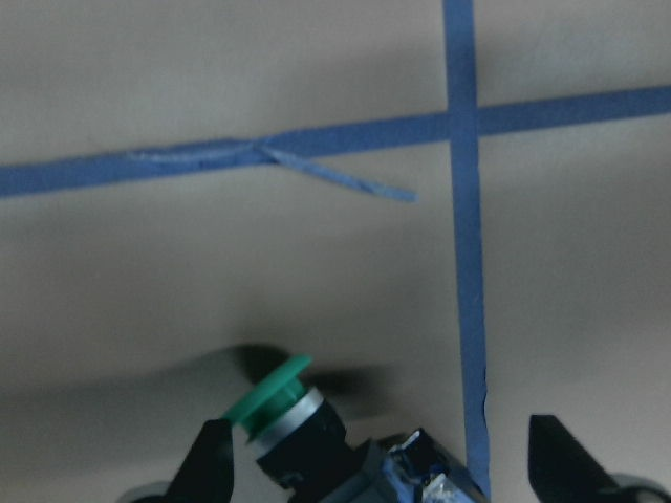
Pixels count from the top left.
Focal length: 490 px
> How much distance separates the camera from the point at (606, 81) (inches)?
I'd estimate 6.6 inches.
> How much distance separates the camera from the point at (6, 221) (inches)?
I'd estimate 6.0 inches.
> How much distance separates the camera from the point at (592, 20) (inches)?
I'd estimate 6.3 inches.
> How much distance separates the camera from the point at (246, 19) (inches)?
I'd estimate 5.8 inches.
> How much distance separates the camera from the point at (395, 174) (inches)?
I'd estimate 6.6 inches.
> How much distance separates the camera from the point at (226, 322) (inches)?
I'd estimate 6.8 inches.
